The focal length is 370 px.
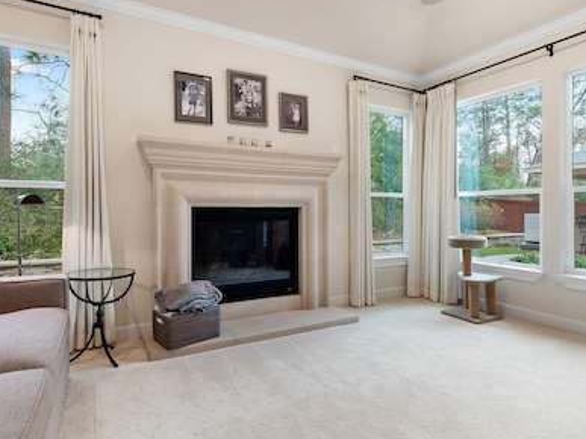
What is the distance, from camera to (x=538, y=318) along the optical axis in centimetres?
353

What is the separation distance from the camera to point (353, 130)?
13.3ft

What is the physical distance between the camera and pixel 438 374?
96.3 inches

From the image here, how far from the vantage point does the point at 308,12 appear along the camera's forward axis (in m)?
3.44

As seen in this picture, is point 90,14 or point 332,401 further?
point 90,14

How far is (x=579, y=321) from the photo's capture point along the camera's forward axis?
3.25 m

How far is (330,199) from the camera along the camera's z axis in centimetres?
406

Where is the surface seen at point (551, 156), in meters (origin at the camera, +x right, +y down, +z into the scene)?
(2.40, -0.59, 3.43)

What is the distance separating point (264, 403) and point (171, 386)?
23.8 inches

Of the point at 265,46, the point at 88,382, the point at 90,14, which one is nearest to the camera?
the point at 88,382

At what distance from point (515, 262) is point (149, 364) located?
3602 mm

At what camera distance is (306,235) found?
382 centimetres

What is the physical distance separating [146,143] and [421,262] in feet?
11.0

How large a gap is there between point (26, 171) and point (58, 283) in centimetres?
115

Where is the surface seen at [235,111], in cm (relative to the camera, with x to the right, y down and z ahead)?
(-55, -104, 347)

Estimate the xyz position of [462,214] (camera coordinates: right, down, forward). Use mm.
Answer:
(1960, -67, 4293)

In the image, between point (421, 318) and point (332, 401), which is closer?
point (332, 401)

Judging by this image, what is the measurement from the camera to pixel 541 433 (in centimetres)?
182

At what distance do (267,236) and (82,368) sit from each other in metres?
1.91

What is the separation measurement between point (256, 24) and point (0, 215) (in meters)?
2.68

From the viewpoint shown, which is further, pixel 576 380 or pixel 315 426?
pixel 576 380

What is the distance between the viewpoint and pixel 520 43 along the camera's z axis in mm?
3619

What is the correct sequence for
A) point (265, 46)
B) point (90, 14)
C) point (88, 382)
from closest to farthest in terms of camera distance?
point (88, 382) < point (90, 14) < point (265, 46)
